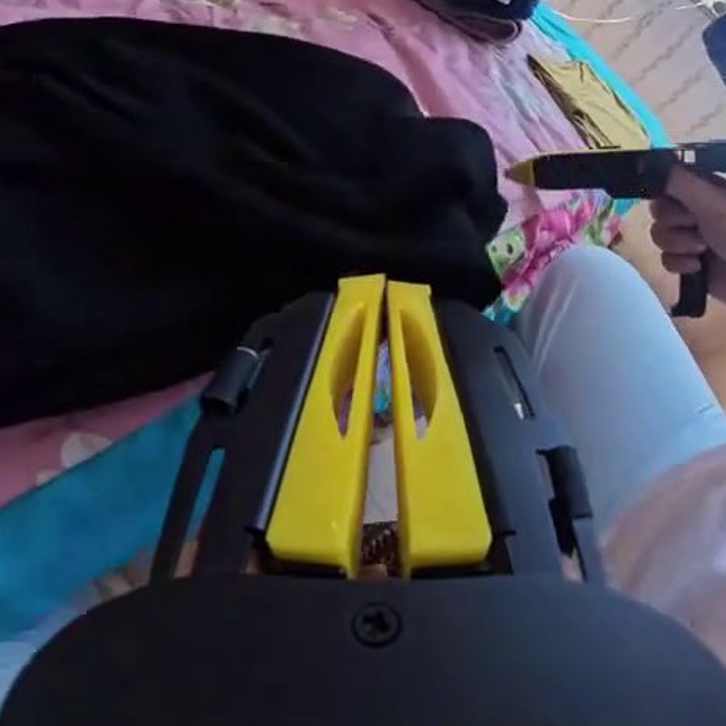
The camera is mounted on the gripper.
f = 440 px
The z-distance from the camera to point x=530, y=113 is 55.1 cm.
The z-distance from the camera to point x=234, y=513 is 7.1 cm.
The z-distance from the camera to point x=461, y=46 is 55.0 cm.
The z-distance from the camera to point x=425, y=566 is 6.8 cm.
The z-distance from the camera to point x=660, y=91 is 120.3 cm.
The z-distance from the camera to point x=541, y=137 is 53.7 cm.
